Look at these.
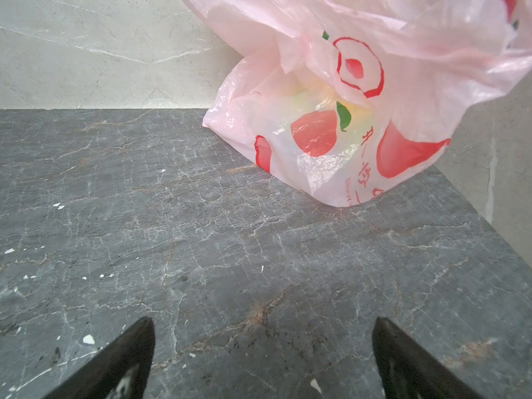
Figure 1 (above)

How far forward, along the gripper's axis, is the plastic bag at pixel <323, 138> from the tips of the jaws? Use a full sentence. Ignoring sideways offset, the plastic bag at pixel <323, 138> is ahead of the fingertips along the tool axis by 0.169 m.
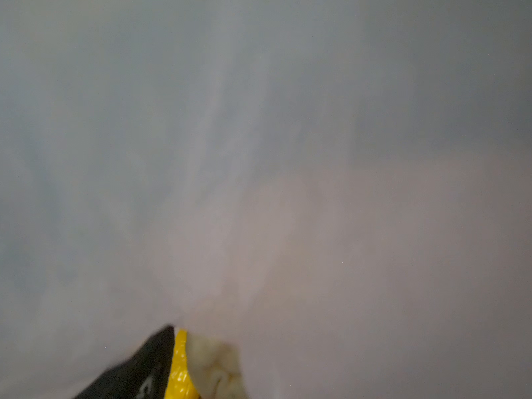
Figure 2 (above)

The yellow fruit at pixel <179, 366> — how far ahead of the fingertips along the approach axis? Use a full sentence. Projected onto the approach axis, the distance from the fingertips to the yellow fruit at pixel <179, 366> comes to 0.019 m.
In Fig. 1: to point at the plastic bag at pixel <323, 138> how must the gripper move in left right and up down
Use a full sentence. Depth aside, aligning with the plastic bag at pixel <323, 138> needs a move of 0.061 m right and 0.037 m up.
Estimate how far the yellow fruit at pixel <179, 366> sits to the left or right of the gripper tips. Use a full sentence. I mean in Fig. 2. The sideways correction needed to align the end effector with the yellow fruit at pixel <179, 366> is 0.053 m left.
